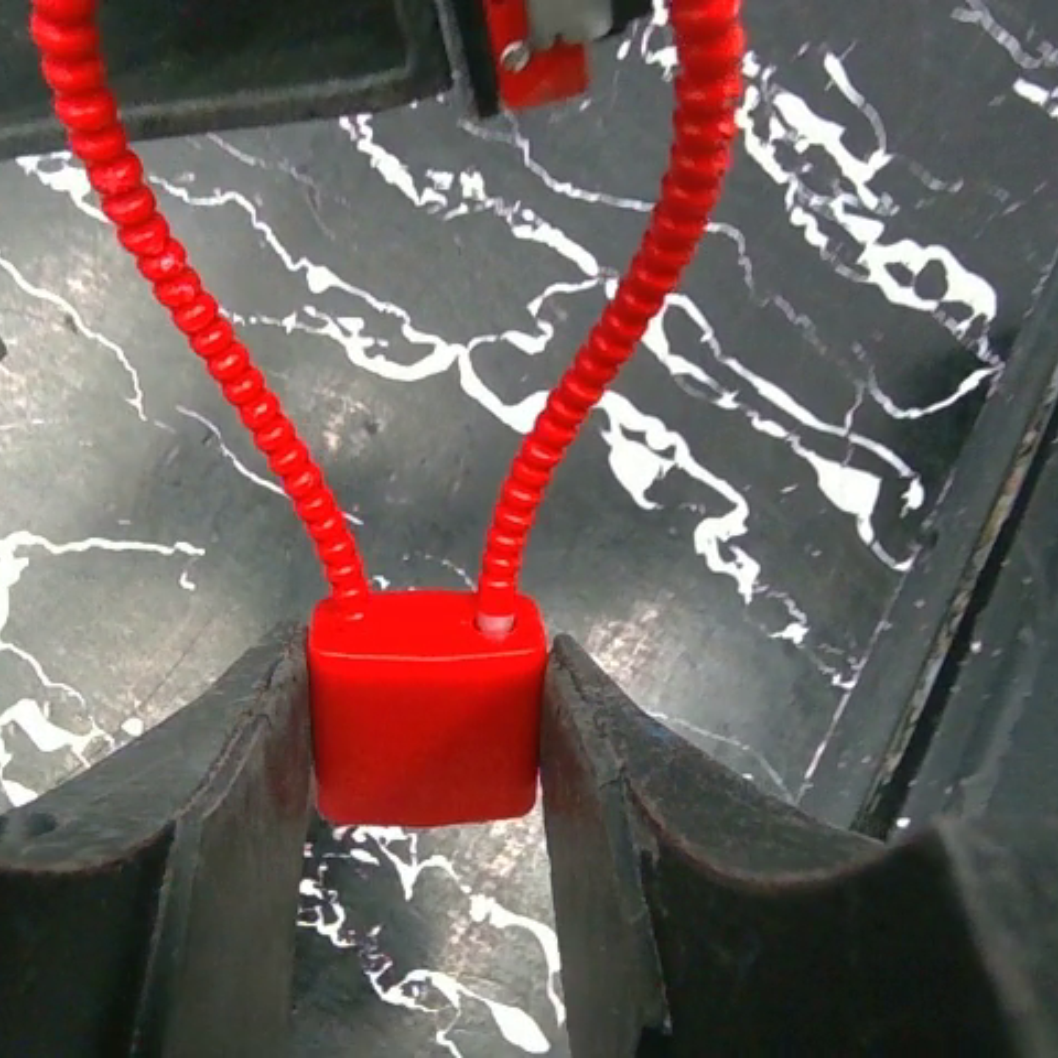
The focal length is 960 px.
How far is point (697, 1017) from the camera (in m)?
0.060
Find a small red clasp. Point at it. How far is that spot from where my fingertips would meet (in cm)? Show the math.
Where the fingertips would meet: pixel (428, 651), depth ≈ 14.9 cm
Small red clasp: pixel (424, 688), depth ≈ 12.8 cm
Ahead = object depth - fingertip depth = 12.8 - 14.9 = -2.1 cm
Right of the fingertips ≈ 0.0 cm
Down from the fingertips ≈ 0.3 cm
Straight-line distance = √(ahead² + right² + down²) = √((-2.1)² + 0.0² + 0.3²) = 2.1 cm
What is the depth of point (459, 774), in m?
0.135
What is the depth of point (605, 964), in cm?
8.4
